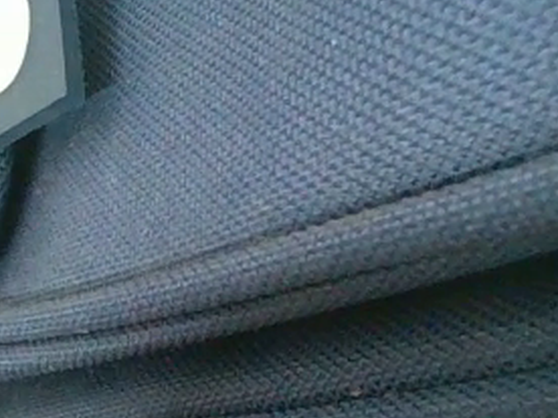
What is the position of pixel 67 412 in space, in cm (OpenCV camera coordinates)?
(-2.7, 2.6, 9.8)

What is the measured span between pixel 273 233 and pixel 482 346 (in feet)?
0.07

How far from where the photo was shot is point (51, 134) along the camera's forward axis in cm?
9.7

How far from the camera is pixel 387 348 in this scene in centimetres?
7.1

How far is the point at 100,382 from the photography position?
0.09 metres

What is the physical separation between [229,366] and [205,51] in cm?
3.2

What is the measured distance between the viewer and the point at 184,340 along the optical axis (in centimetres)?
8.0

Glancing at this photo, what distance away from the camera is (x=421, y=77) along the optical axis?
63mm

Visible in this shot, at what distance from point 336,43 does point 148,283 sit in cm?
3.0

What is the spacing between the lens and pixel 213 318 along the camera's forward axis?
0.251ft

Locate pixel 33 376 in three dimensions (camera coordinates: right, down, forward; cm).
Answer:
(-3.2, 2.2, 10.0)

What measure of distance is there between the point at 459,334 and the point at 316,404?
0.059 ft

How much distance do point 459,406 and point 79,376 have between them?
4.9 centimetres

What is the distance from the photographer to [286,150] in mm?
71

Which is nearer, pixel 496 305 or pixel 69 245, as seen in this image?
pixel 496 305

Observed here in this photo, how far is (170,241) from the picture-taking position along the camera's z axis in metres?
0.08

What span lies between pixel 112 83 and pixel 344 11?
0.103 ft

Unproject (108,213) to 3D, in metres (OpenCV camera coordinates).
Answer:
(-0.019, 0.001, 0.088)

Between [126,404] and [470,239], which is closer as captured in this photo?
[470,239]

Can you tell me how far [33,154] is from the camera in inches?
3.95

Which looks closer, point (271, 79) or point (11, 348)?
point (271, 79)
